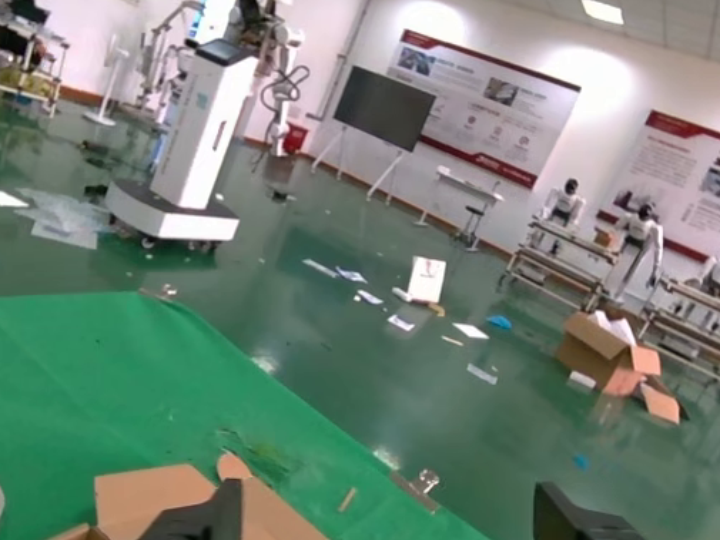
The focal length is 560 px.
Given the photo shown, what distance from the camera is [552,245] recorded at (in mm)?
7190

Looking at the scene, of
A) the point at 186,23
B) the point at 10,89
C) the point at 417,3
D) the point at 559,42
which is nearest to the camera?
the point at 10,89

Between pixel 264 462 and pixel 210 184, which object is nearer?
pixel 264 462

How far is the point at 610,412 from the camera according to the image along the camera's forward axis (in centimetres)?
395.4

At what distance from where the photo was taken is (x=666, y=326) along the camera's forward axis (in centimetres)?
615.3

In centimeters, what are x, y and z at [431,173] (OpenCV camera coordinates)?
(108.0, -146.9, 850.5)

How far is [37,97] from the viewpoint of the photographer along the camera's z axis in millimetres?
5081

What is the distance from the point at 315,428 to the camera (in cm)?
77.7

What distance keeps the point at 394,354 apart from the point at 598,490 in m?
1.276

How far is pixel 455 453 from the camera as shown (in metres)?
2.511

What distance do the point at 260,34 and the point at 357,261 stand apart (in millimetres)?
2172

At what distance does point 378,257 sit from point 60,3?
13.995ft

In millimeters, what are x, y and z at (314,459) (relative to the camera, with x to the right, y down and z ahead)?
(-58, 242, 709)

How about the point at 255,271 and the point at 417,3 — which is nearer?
the point at 255,271

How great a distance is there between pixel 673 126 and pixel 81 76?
7.284m

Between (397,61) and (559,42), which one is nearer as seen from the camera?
(559,42)

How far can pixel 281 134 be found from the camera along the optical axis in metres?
3.397

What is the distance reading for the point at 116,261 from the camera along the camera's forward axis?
9.322 ft

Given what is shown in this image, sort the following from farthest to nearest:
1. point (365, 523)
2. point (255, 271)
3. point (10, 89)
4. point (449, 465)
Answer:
point (10, 89), point (255, 271), point (449, 465), point (365, 523)

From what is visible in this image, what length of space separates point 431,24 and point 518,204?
10.098ft

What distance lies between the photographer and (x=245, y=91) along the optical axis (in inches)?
125.29

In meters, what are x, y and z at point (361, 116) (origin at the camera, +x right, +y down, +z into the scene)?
(0.021, -2.354, 8.574)

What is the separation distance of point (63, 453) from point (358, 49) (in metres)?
9.281
